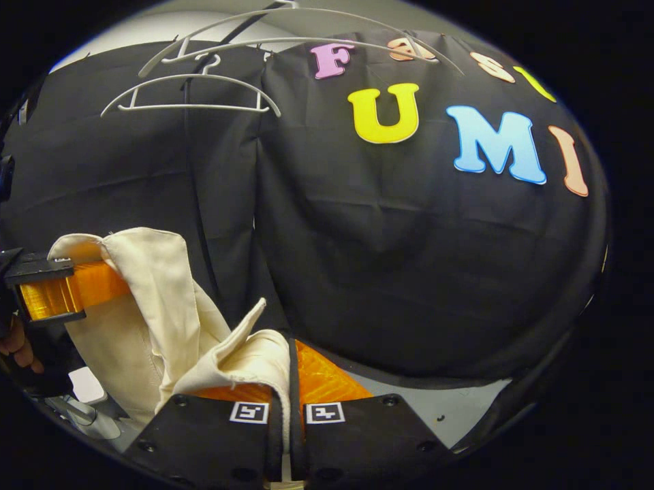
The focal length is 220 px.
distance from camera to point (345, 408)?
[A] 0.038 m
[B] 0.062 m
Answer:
B
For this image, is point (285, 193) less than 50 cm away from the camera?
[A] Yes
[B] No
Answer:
B
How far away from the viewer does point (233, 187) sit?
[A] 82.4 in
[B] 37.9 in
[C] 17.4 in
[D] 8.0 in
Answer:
B
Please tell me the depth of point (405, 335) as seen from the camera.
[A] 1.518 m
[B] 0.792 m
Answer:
B
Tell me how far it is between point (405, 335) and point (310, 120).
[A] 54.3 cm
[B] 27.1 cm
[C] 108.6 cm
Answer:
C
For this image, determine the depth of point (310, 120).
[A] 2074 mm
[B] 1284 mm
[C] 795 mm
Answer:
C
